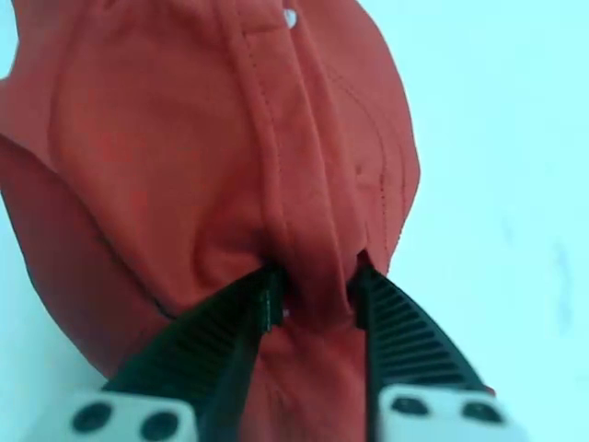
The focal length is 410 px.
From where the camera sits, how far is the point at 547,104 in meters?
0.132

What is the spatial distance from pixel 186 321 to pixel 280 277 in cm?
3.5

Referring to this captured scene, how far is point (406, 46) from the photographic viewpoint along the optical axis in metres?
0.138

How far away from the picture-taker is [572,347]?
13.1 cm

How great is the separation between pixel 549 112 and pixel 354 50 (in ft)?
0.214

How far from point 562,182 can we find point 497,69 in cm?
4.1

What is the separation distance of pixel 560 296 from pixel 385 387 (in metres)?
0.083

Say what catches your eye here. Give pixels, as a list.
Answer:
- red shirt (231, 138)

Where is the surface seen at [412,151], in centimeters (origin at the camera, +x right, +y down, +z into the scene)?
(3.6, -2.3, 13.7)

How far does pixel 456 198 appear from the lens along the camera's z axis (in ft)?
0.447

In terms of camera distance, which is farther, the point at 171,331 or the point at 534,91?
the point at 534,91

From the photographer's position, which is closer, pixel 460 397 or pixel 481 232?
pixel 460 397

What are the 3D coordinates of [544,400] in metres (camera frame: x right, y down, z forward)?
(0.077, 0.057, 0.132)

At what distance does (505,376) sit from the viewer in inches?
5.29

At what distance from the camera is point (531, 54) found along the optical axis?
0.132m

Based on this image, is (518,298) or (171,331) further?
(518,298)

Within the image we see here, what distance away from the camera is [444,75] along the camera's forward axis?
13.7cm

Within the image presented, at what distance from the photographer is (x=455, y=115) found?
0.136m
